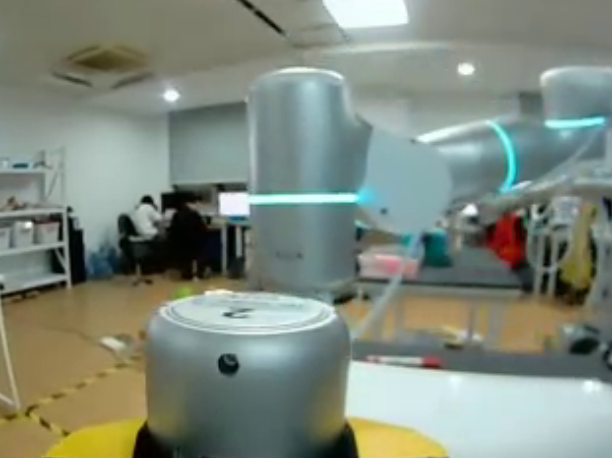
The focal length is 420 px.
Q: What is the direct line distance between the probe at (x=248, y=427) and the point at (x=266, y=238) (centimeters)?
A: 27.7 centimeters
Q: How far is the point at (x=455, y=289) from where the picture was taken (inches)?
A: 61.1 inches
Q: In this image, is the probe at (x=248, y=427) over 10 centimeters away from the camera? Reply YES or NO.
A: NO
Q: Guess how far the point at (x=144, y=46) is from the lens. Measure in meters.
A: 3.573 meters
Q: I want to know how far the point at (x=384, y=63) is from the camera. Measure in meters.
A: 4.230 meters
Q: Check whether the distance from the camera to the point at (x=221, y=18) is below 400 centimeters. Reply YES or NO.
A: YES
